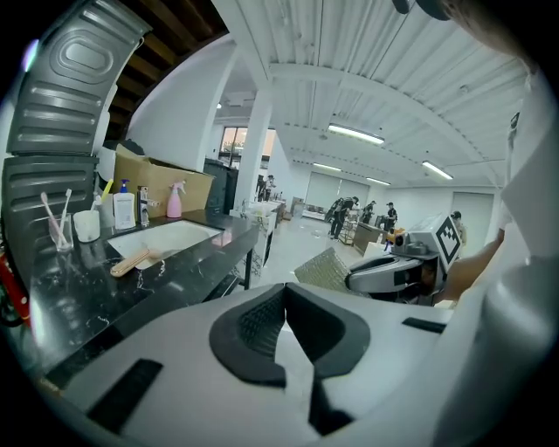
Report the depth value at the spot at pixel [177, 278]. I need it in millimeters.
The depth is 257 millimeters.
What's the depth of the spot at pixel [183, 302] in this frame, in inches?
10.9 inches or so.
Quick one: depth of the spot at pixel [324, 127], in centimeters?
I'd estimate 279.7 centimeters.
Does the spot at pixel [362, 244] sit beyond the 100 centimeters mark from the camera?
yep
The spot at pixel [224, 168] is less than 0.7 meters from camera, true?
nope
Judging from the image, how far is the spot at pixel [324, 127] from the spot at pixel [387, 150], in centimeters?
approx 191.8 centimeters
